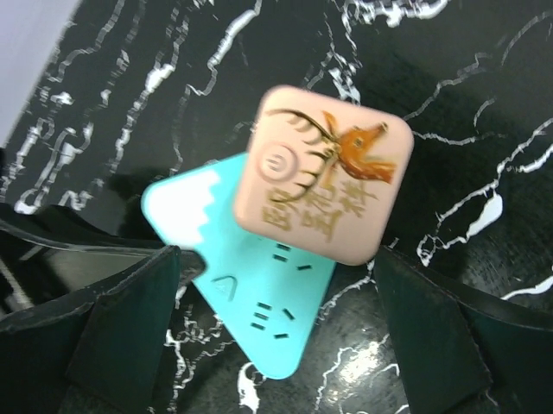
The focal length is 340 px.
1. So how far away from us is the point at (504, 66) in this picture?
17.8 centimeters
2. distance from camera to the point at (428, 66)?
19.1 centimeters
3. Which object, the point at (330, 19) or the point at (301, 195), has more distance to the camera?
the point at (330, 19)
4. Work out how far the point at (221, 132) is from the camera's viewpoint.
23.7 centimeters
5. If I drew a straight line from the point at (504, 66) to the point at (403, 49), how long would it be?
5.3 centimeters
6. Compute the norm of the vector from the point at (540, 188) to the point at (301, 195).
13.6 centimeters
7. How far away does the point at (403, 49) sit from the point where this was shot?
19.5 centimeters
8. Are the camera and the point at (540, 188) separated by more than 12 centimeters?
yes
